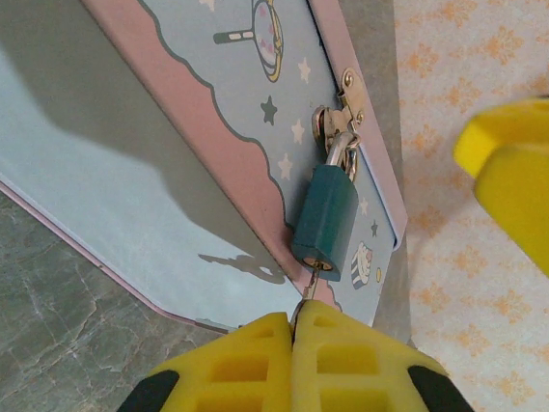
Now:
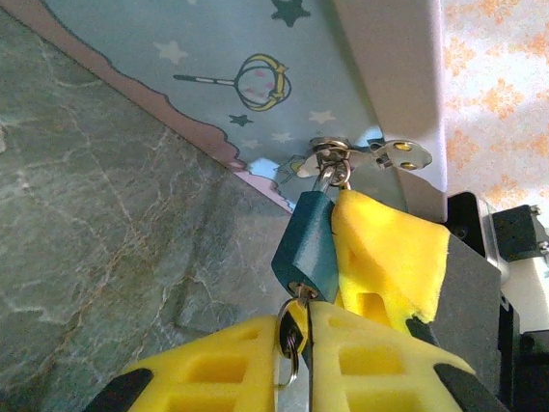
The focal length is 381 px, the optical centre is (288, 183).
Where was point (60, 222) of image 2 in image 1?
[117, 330]
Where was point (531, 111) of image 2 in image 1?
hidden
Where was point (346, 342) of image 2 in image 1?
moved
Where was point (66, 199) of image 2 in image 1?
[119, 320]
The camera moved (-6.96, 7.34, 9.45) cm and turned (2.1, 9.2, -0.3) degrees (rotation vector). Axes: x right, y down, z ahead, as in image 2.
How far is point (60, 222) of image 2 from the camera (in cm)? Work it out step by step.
Same point in image 1: (117, 330)
Lens distortion: small
With the camera's turn undone = (117, 330) rotated by (-2.1, -9.2, 0.3) degrees = (33, 360)
Shift in y = 360 - 222 = 138 px
Pixels from centre = 360 - 183 = 177 px
Depth = (focal length * move down - pixels from centre * move ahead) / shift = (381 * 7.34 - 177 * 9.45) / 138 = (2796.54 - 1672.65) / 138 = 1123.89 / 138 = 8.1 cm
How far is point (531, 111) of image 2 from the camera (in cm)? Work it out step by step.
Same point in image 1: hidden, so can't triangulate
Estimated depth: about 54.9 cm
